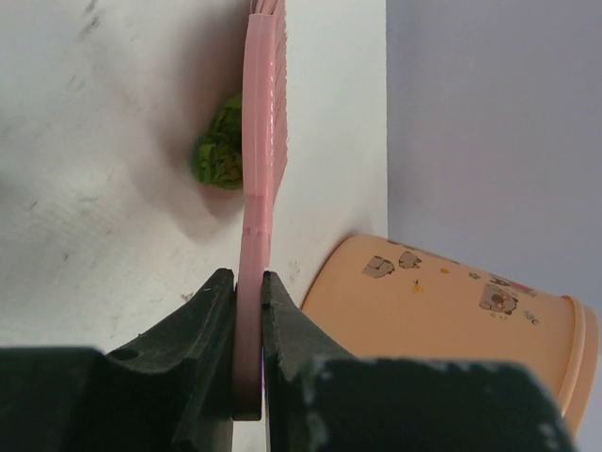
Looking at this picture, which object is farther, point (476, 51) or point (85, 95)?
point (476, 51)

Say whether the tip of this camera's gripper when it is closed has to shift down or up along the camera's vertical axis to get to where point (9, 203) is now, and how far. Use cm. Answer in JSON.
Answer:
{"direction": "up", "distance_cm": 2.6}

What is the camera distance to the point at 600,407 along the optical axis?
76.3 cm

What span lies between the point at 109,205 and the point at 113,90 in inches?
1.77

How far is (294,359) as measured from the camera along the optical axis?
0.071m

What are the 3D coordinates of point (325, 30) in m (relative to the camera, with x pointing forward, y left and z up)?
(0.263, -0.015, 0.124)

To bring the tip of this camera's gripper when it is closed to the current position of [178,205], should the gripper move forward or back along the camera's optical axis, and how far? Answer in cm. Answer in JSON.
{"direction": "forward", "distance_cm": 4.8}

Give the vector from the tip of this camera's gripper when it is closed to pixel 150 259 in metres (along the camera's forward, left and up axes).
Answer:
(0.044, 0.054, 0.002)

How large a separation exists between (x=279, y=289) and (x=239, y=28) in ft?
0.437

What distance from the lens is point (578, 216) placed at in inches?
19.35

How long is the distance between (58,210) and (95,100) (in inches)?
1.62

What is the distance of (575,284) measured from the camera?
62.0cm

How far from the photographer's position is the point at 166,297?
8.47 inches

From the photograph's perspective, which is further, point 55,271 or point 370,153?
point 370,153

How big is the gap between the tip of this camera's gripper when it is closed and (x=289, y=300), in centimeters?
4.1

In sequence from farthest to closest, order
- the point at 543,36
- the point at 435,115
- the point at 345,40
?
the point at 435,115
the point at 543,36
the point at 345,40

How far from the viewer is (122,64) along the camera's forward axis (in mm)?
141

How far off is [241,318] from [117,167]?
84 mm

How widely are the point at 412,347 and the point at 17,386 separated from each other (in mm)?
386

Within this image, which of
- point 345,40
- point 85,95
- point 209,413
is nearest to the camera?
point 209,413

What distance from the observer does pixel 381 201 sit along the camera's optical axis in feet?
1.880

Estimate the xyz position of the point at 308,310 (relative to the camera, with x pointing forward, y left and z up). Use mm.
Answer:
(428, -6, -88)

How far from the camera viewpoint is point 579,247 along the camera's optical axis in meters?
0.540

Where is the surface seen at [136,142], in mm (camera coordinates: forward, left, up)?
(159, 66, 34)

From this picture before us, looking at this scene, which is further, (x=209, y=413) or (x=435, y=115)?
(x=435, y=115)

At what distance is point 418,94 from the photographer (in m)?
0.446

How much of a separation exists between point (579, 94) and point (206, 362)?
404 mm
